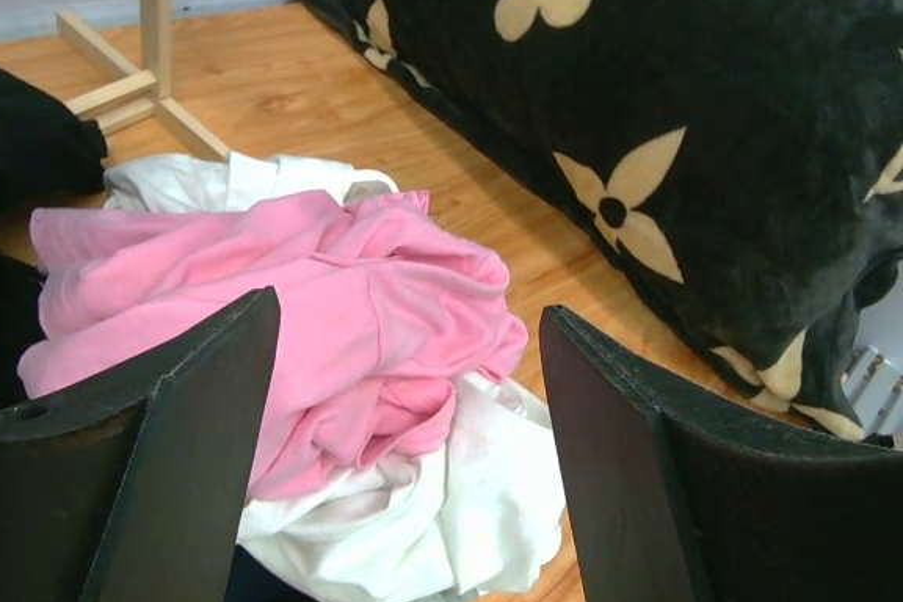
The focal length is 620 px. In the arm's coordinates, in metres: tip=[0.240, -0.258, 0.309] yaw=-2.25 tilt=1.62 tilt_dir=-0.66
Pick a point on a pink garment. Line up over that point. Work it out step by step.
Pink garment: pixel (392, 303)
Going straight down, the gripper lands at: (279, 558)
Offset right in the picture ≈ 0.024 m
Offset up in the picture ≈ 0.087 m
Picture right, in the arm's axes = (cos(yaw), sin(yaw)) = (cos(-2.25), sin(-2.25)) = (-0.628, -0.778)
Picture up, in the arm's axes = (-sin(yaw), cos(yaw)) = (0.778, -0.628)
Move = offset right × picture right + offset up × picture up = 0.024 × (-0.628, -0.778) + 0.087 × (0.778, -0.628) = (0.053, -0.073) m
Goal = tip + move = (0.240, -0.258) + (0.053, -0.073) = (0.293, -0.331) m
Length of the move = √(0.053² + (-0.073)²) = 0.090 m
Already lined up (within 0.02 m)? 0.090 ≥ 0.02, so no
